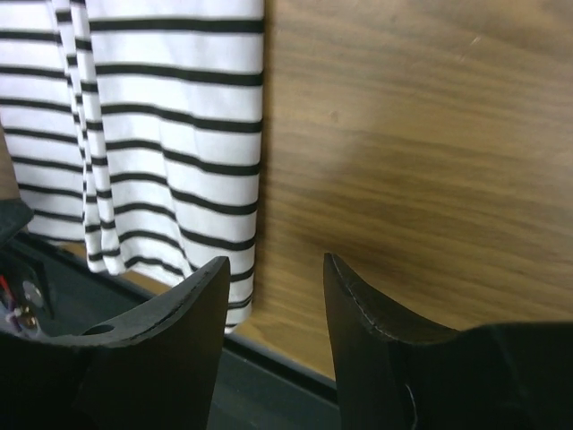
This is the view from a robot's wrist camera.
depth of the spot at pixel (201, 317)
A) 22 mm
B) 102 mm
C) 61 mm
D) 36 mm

B

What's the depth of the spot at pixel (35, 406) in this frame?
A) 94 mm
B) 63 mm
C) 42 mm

C

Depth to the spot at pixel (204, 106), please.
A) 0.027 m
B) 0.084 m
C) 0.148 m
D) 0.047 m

C

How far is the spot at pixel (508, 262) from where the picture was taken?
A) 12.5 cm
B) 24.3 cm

A

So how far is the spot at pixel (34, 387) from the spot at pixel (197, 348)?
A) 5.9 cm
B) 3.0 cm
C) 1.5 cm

A

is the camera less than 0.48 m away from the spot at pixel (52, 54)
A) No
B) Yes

B

